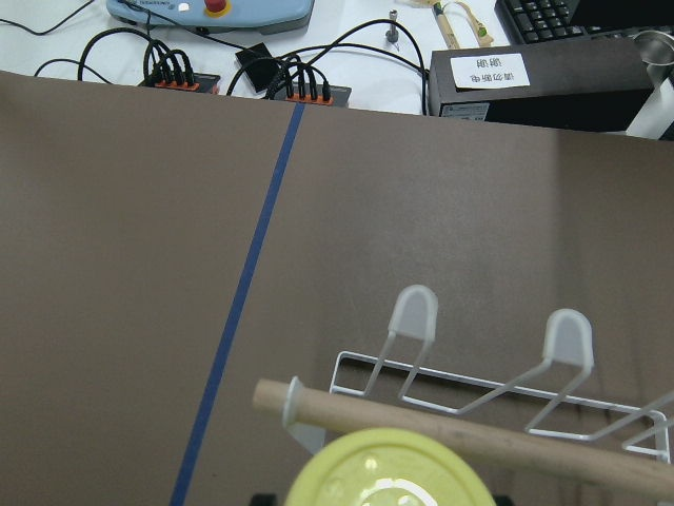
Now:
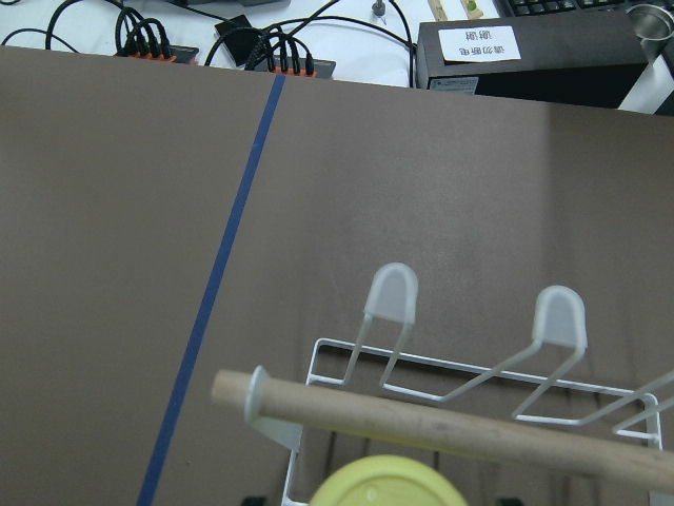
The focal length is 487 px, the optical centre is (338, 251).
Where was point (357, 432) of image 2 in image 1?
hidden
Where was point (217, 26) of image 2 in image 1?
[237, 54]
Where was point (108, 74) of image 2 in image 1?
[136, 103]
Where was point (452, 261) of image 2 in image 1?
[465, 281]
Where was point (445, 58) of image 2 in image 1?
[457, 85]
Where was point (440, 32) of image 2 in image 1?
[452, 60]
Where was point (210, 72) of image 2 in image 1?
[232, 101]
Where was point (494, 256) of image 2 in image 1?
[505, 277]
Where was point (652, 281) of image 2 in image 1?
[659, 301]
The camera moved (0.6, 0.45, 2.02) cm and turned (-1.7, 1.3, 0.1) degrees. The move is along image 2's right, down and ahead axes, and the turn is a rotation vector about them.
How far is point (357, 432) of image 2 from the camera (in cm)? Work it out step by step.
Match in image 1: hidden, so can't triangulate
Estimated depth ≈ 16.9 cm
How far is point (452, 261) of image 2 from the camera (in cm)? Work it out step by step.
Match in image 1: (465, 281)
Lens distortion: small
With the camera's turn undone = (465, 281) rotated by (1.7, -1.3, -0.1) degrees = (453, 266)
Shift in y = 266 - 261 = 5 px, too small to triangulate
Estimated depth ≈ 37.7 cm
